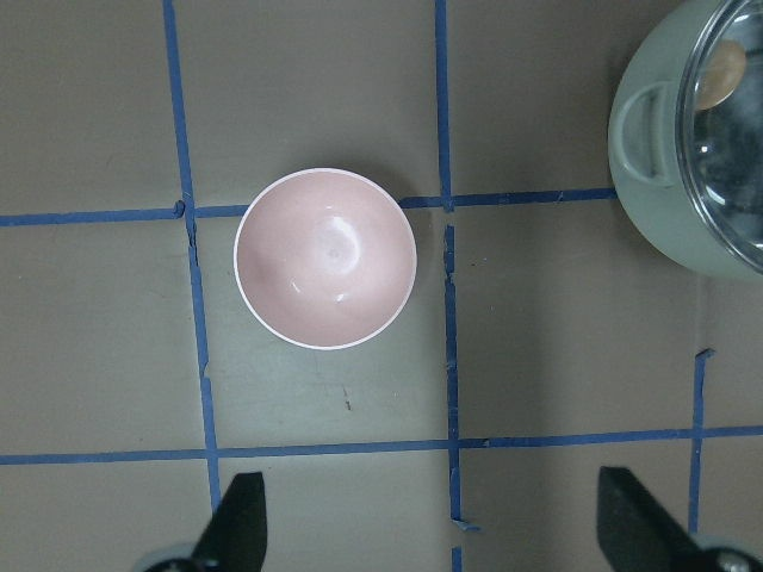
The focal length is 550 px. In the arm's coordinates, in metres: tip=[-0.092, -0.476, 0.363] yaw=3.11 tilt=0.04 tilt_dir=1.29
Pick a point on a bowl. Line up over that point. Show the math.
Bowl: at (324, 250)
Where the gripper would land: (403, 305)
Error right in the image ≈ -0.071 m
Error up in the image ≈ 0.042 m
Image right, in the arm's axes = (cos(yaw), sin(yaw)) = (cos(3.11), sin(3.11)) = (-1.000, 0.032)
Image up, in the arm's axes = (-sin(yaw), cos(yaw)) = (-0.032, -1.000)
Move = error right × image right + error up × image up = -0.071 × (-1.000, 0.032) + 0.042 × (-0.032, -1.000) = (0.070, -0.044) m
Goal = tip + move = (-0.092, -0.476) + (0.070, -0.044) = (-0.022, -0.520) m
Distance to move = √(0.070² + (-0.044)²) = 0.083 m
Lined up before moving (within 0.02 m)? 0.083 ≥ 0.02, so no
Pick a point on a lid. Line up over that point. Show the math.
Lid: at (719, 134)
Where the gripper would land: (403, 305)
Error right in the image ≈ 0.260 m
Error up in the image ≈ 0.139 m
Image right, in the arm's axes = (cos(yaw), sin(yaw)) = (cos(3.11), sin(3.11)) = (-1.000, 0.032)
Image up, in the arm's axes = (-sin(yaw), cos(yaw)) = (-0.032, -1.000)
Move = error right × image right + error up × image up = 0.260 × (-1.000, 0.032) + 0.139 × (-0.032, -1.000) = (-0.264, -0.131) m
Goal = tip + move = (-0.092, -0.476) + (-0.264, -0.131) = (-0.356, -0.607) m
Distance to move = √((-0.264)² + (-0.131)²) = 0.295 m
Lined up before moving (within 0.02 m)? 0.295 ≥ 0.02, so no
